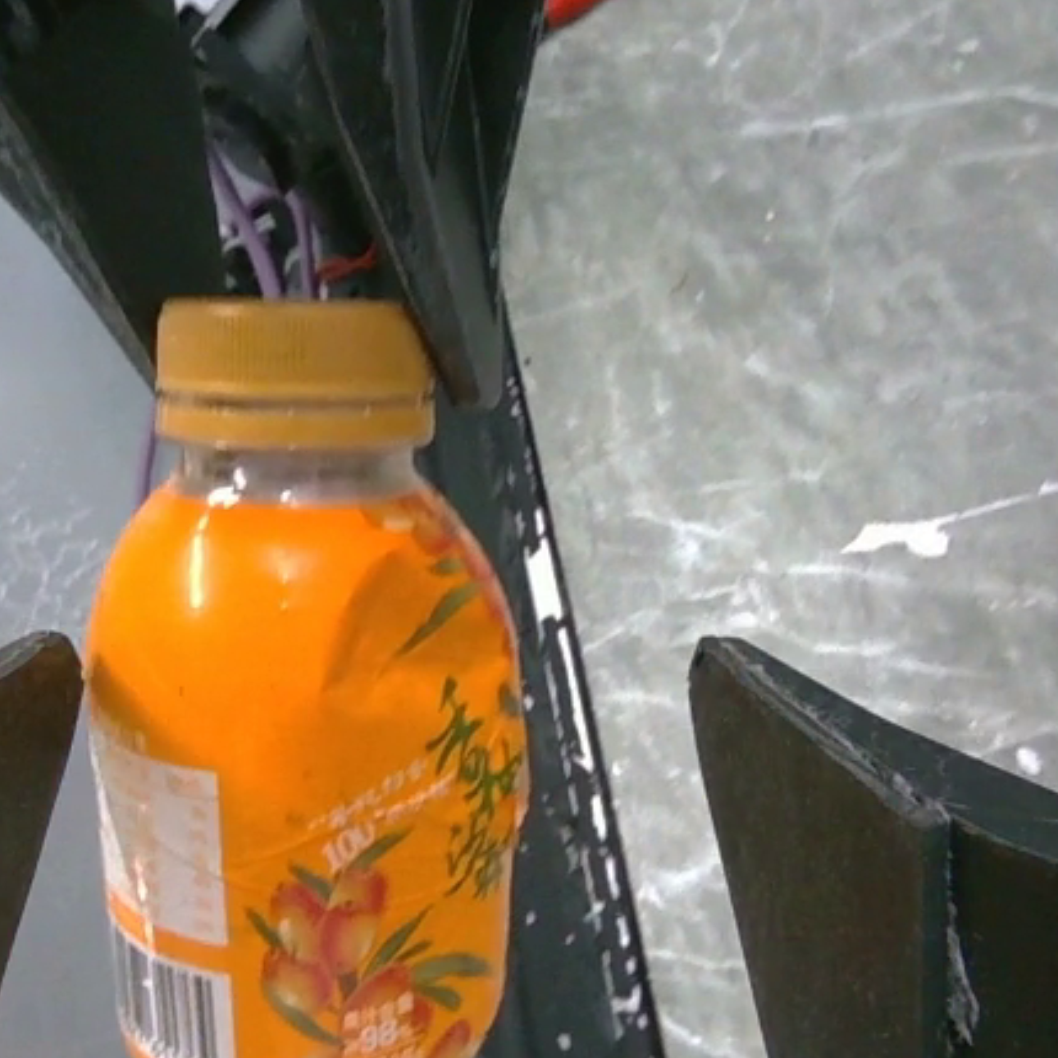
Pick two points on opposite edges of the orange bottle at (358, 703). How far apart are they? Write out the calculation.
True span ≈ 6.2 cm
Opposite edges: (93, 722), (517, 692)
Span in the image = √((517 - 93)² + (722 - 692)²) = 425 px
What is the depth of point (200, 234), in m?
0.175
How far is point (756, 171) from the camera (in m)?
0.452
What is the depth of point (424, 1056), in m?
0.156
